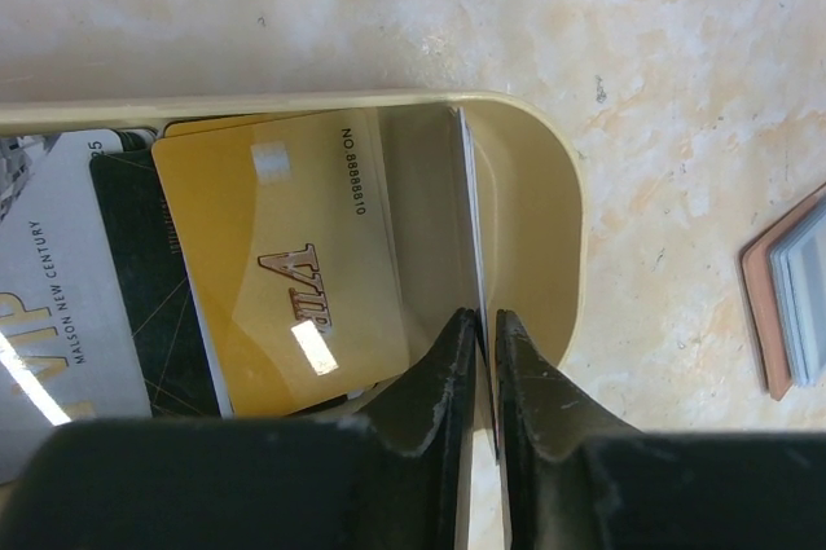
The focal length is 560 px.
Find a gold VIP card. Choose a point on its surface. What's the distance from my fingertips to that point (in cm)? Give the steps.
Where the fingertips would meet: pixel (485, 325), depth ~ 14.9 cm
Gold VIP card: pixel (272, 184), depth ~ 14.9 cm
Ahead = object depth - fingertip depth = 14.9 - 14.9 = 0.0 cm
Right of the fingertips ~ -5.7 cm
Down from the fingertips ~ -3.7 cm
Distance = sqrt(ahead**2 + right**2 + down**2) = sqrt(0.0**2 + (-5.7)**2 + (-3.7)**2) = 6.8 cm
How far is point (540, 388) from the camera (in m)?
0.09
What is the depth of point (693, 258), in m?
0.26
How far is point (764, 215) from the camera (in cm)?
27.4
